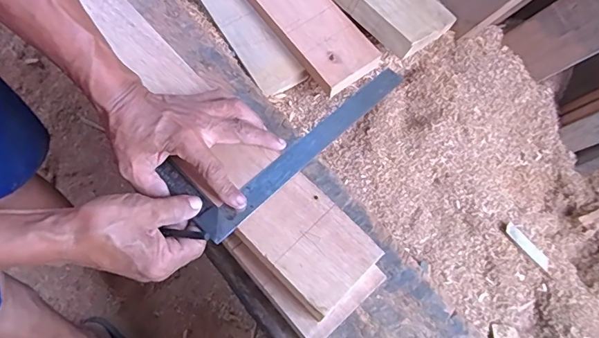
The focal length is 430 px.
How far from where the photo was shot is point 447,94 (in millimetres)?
766

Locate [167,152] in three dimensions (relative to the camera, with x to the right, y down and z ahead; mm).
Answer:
(-129, -16, 422)

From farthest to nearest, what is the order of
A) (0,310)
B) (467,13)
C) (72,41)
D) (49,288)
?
1. (49,288)
2. (467,13)
3. (0,310)
4. (72,41)

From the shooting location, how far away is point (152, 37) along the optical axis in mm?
519

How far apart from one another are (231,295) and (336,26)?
2.195ft

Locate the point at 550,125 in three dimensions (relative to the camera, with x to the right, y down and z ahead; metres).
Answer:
(0.475, -0.083, 0.814)

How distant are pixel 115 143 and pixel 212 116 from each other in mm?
97

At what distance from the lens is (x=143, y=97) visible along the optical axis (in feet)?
1.39

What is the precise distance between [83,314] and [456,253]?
2.807 feet

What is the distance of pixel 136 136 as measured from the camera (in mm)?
406

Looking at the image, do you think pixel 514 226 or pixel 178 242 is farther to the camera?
pixel 514 226

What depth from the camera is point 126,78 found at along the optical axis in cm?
41.9

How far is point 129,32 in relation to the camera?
20.36 inches

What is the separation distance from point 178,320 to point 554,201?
0.86 m

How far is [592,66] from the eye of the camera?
2.521ft

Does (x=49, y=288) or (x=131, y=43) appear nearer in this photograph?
(x=131, y=43)

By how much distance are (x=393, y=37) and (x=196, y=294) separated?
2.433 ft

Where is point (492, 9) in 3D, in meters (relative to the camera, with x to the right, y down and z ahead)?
(0.346, -0.285, 0.771)

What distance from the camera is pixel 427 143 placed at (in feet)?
2.40

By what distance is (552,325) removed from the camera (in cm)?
72.3

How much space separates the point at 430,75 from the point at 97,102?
59.2 centimetres

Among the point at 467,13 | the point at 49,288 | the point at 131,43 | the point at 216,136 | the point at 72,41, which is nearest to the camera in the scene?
the point at 72,41
